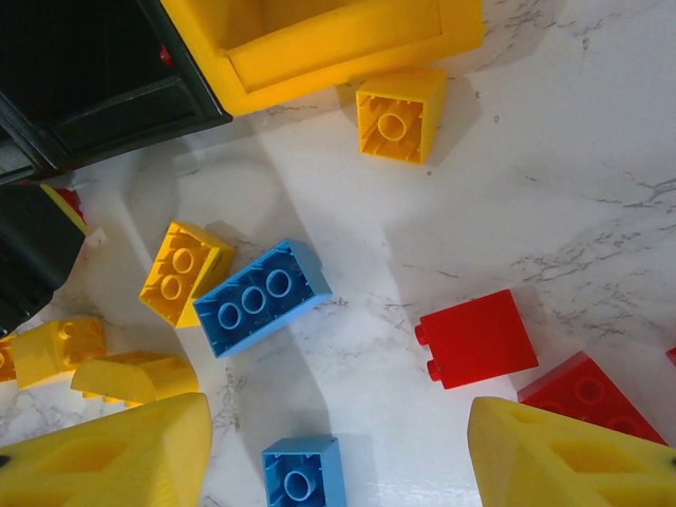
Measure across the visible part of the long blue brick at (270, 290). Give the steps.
True span: about 6.7 cm
Opposite edges: (204, 330), (318, 262)
Span in the image = sqrt((318 - 204)^2 + (330 - 262)^2) = 133 px
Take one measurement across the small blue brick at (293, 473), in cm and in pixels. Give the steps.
True span: about 3.6 cm
Opposite edges: (264, 476), (342, 470)
Span in the image = sqrt((342 - 264)^2 + (476 - 470)^2) = 78 px
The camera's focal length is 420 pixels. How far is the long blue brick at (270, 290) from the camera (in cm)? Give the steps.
Depth = focal length * true span / span in the image = 420 * 6.7 / 133 = 21.2 cm
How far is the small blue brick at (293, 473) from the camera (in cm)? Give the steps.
Depth = focal length * true span / span in the image = 420 * 3.6 / 78 = 19.4 cm
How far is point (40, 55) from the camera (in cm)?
23.4
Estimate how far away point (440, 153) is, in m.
0.193
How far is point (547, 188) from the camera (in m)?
0.175
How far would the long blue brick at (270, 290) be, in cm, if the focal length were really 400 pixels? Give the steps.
Depth = focal length * true span / span in the image = 400 * 6.7 / 133 = 20.2 cm
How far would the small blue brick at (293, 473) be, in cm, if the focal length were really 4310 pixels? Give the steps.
Depth = focal length * true span / span in the image = 4310 * 3.6 / 78 = 198.9 cm
